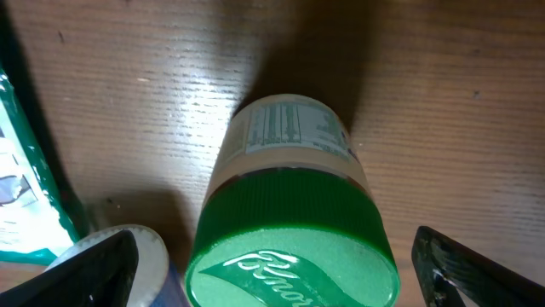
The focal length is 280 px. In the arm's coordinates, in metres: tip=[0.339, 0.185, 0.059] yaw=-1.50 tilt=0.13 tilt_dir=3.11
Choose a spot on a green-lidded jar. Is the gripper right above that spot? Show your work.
Green-lidded jar: pixel (292, 251)
Where the gripper would land: (269, 253)
Gap right in the picture ≈ 0.006 m
Gap up in the picture ≈ 0.019 m
Picture right, in the arm's axes = (cos(yaw), sin(yaw)) = (cos(-1.50), sin(-1.50)) = (0.071, -0.997)
Picture up, in the arm's axes = (-sin(yaw), cos(yaw)) = (0.997, 0.071)
Move = gap right × picture right + gap up × picture up = 0.006 × (0.071, -0.997) + 0.019 × (0.997, 0.071) = (0.019, -0.005) m
New position = tip + move = (0.339, 0.185) + (0.019, -0.005) = (0.358, 0.180) m
Length of the move = √(0.019² + (-0.005)²) = 0.01965 m
Lined up (within 0.02 m)? 0.01965 < 0.02, so yes
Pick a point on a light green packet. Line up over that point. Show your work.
Light green packet: pixel (38, 234)
Where the gripper would land: (269, 253)
Gap right in the picture ≈ -0.152 m
Gap up in the picture ≈ -0.061 m (measured parallel to the ground, though from here the point appears above the landing spot)
Picture right, in the arm's axes = (cos(yaw), sin(yaw)) = (cos(-1.50), sin(-1.50)) = (0.071, -0.997)
Picture up, in the arm's axes = (-sin(yaw), cos(yaw)) = (0.997, 0.071)
Move = gap right × picture right + gap up × picture up = -0.152 × (0.071, -0.997) + (-0.061) × (0.997, 0.071) = (-0.072, 0.147) m
New position = tip + move = (0.339, 0.185) + (-0.072, 0.147) = (0.267, 0.332) m
Length of the move = √((-0.072)² + 0.147²) = 0.164 m
Lined up before moving (within 0.02 m)? 0.164 ≥ 0.02, so no
